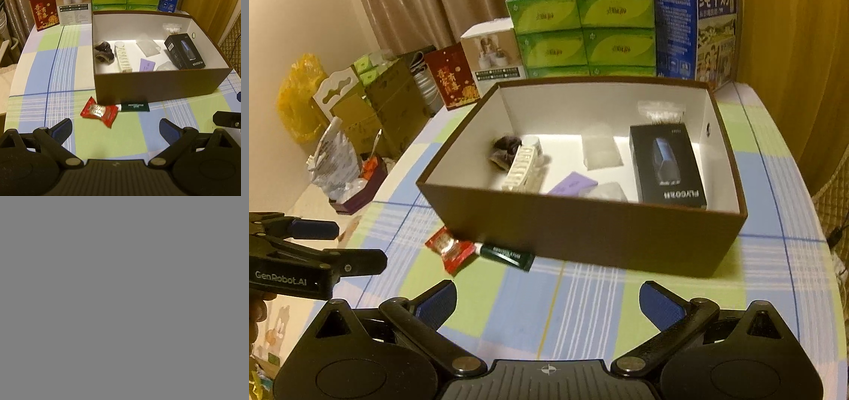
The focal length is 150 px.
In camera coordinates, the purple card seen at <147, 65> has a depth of 39.0 centimeters.
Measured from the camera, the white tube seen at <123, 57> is 36.3 centimeters away.
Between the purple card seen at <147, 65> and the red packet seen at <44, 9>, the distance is 42.1 centimeters.
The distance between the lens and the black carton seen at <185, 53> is 37.2 centimeters.
